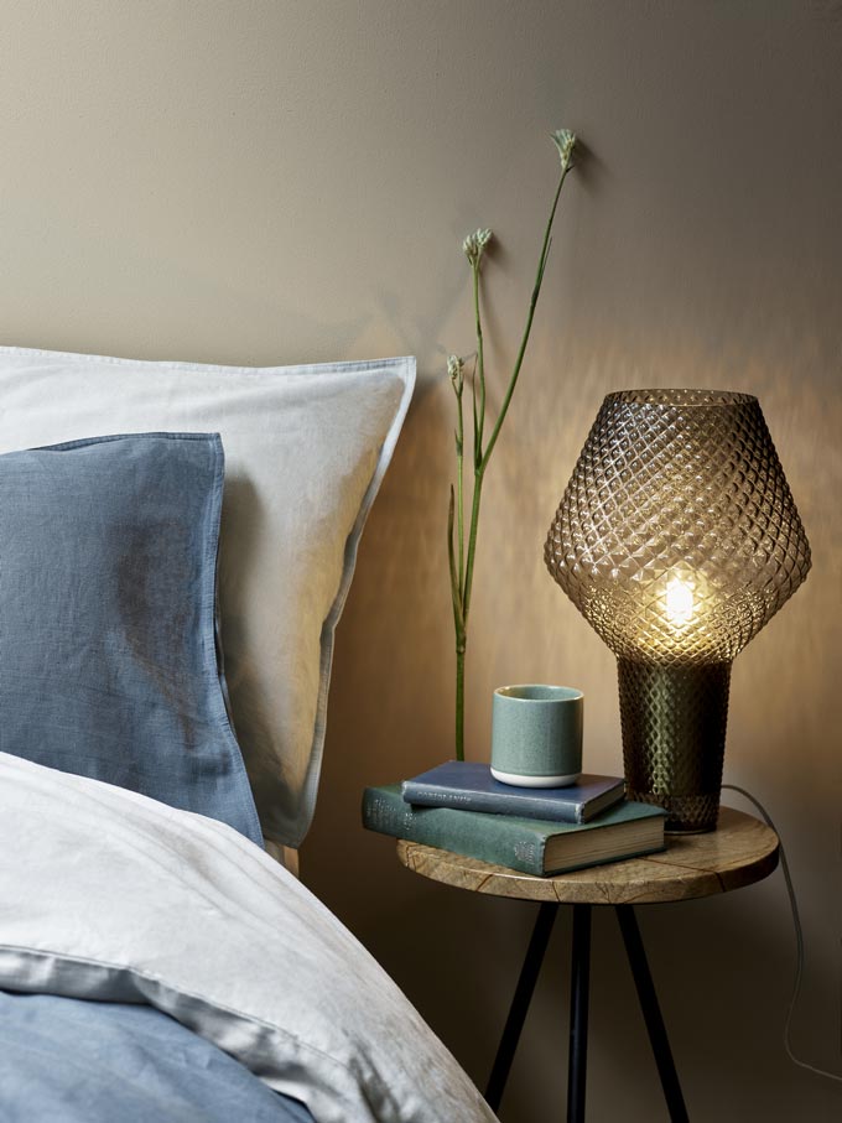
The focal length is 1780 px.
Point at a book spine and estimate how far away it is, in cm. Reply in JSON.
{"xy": [456, 831], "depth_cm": 146.3}
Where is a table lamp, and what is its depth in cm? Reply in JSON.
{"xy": [677, 572], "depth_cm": 153.2}
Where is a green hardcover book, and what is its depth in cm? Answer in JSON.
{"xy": [519, 833], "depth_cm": 142.1}
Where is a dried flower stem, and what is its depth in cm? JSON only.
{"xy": [482, 451], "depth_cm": 174.9}
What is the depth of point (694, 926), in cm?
178.0
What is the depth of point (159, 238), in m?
1.677
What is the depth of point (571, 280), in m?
1.747
